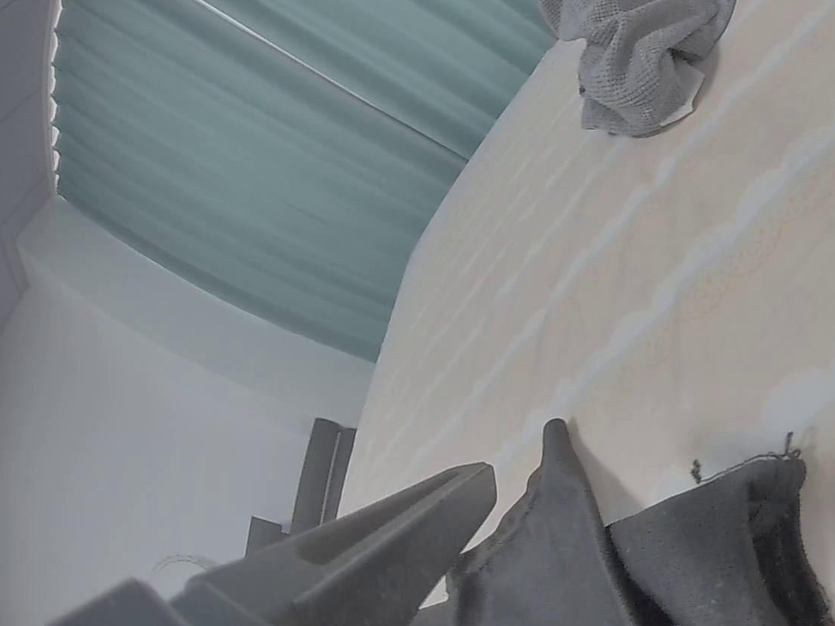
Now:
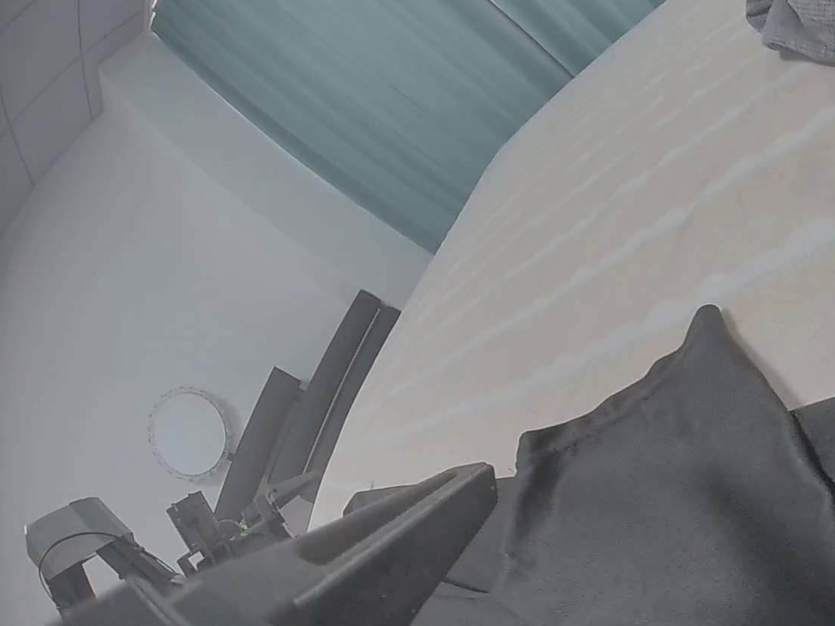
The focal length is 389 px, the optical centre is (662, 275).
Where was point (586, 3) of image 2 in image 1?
[463, 86]
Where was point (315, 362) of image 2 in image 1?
[290, 503]
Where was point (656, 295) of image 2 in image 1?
[527, 404]
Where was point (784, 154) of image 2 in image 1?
[607, 245]
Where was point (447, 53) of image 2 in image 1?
[342, 164]
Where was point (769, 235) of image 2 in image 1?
[598, 334]
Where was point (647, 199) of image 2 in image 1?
[515, 304]
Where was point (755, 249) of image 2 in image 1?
[589, 350]
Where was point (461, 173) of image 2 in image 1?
[385, 277]
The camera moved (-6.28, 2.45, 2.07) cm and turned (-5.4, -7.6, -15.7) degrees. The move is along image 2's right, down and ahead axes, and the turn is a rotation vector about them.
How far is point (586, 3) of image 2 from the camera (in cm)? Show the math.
Same point in image 1: (463, 86)
Lens distortion: too large to triangulate
Depth by eye ≈ 126.2 cm
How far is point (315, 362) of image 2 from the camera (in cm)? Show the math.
Same point in image 1: (290, 503)
Lens distortion: too large to triangulate
Depth by eye ≈ 166.8 cm
